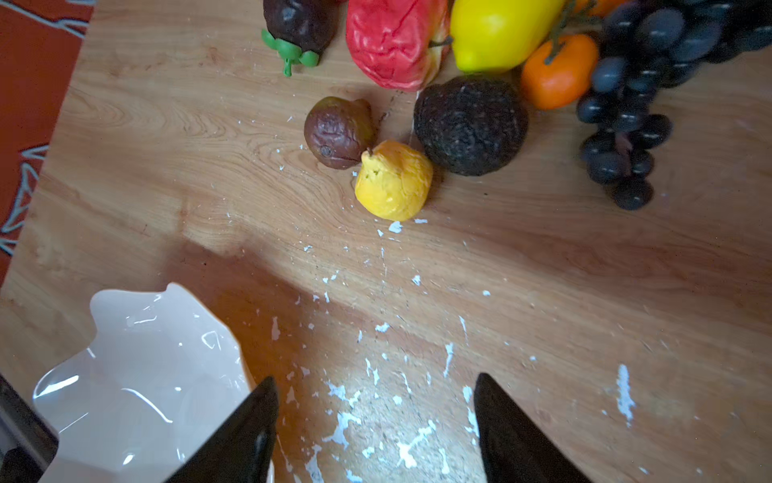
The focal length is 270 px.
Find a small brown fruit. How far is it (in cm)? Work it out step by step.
Location: (339, 129)
Endpoints: (304, 129), (376, 136)
Span in pixels = √((376 − 304)² + (136 − 129)²) = 72 px
Physical span ≈ 5.5 cm
Distance from the camera = focal length × physical span ÷ span in pixels = 270 × 5.5 ÷ 72 = 20.6 cm
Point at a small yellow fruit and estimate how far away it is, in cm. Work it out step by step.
Location: (395, 175)
Endpoints: (360, 172), (428, 190)
Span in pixels = √((428 − 360)² + (190 − 172)²) = 70 px
Physical span ≈ 4.9 cm
Distance from the camera = focal length × physical span ÷ span in pixels = 270 × 4.9 ÷ 70 = 18.9 cm
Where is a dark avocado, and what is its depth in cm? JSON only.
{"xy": [470, 116], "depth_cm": 15.7}
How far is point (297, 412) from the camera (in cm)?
22.9
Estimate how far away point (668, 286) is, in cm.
16.2
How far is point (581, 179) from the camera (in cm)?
18.3
